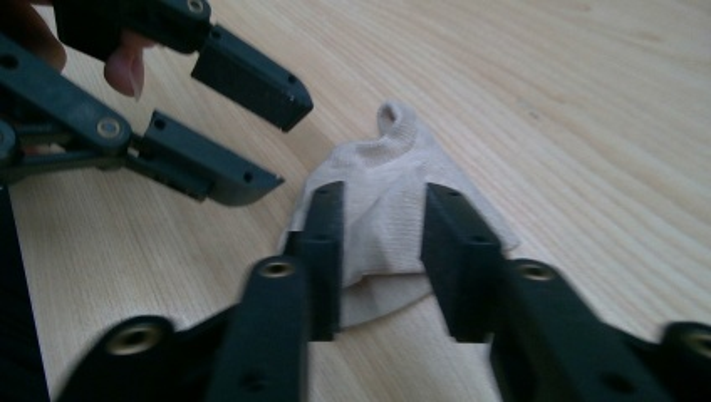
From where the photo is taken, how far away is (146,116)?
211 mm

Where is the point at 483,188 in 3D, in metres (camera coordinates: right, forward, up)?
(0.060, 0.171, 0.006)

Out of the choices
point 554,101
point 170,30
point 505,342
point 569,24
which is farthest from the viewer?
point 569,24

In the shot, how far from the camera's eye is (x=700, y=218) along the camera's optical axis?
0.156 meters

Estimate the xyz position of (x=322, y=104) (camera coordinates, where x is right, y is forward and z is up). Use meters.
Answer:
(-0.018, 0.209, 0.055)

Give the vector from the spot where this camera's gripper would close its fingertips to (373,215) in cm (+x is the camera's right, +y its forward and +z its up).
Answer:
(-0.2, 2.6, 0.1)

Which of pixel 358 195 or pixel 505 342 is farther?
pixel 358 195

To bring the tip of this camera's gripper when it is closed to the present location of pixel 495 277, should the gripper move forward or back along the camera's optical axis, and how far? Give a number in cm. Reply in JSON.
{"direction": "back", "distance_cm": 3.9}

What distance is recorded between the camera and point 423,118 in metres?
0.199

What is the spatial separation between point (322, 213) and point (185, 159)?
0.047 m

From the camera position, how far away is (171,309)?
0.145 metres

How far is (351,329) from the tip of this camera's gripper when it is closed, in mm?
50

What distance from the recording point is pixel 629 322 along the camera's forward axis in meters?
0.134

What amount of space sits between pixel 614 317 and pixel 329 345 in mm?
107

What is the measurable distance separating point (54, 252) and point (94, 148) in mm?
104

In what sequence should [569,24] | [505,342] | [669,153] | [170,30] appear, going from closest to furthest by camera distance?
[505,342], [170,30], [669,153], [569,24]

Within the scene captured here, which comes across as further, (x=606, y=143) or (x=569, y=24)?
(x=569, y=24)

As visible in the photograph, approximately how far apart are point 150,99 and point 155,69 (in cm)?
3.0

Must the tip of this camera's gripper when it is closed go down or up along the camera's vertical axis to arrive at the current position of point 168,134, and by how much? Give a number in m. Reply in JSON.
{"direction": "up", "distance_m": 0.025}

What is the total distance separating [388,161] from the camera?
0.171 m

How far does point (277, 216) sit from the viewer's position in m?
0.167

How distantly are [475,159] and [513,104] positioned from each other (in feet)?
0.159

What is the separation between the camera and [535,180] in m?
0.172

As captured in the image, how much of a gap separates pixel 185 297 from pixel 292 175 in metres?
0.073

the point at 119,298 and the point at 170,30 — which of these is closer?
the point at 170,30

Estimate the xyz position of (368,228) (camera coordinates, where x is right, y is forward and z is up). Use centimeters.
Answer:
(0.5, 13.4, -1.0)

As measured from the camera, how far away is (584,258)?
0.149 meters
